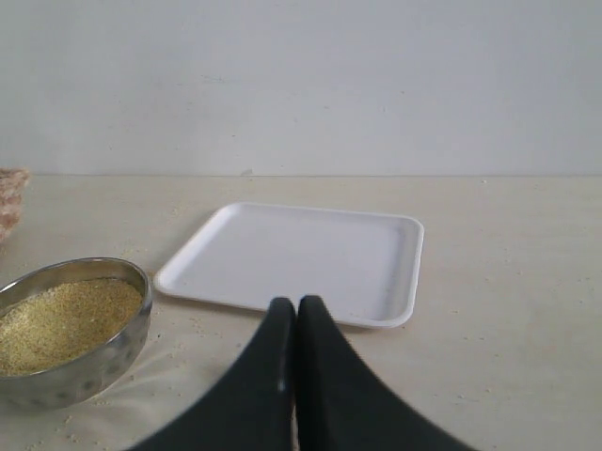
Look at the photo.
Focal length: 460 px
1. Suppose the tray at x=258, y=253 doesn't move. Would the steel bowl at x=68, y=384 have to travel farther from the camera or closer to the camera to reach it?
farther
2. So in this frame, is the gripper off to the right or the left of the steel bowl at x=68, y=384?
right
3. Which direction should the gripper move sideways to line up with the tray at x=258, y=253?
left
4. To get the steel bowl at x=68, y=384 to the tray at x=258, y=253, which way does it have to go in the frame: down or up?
up
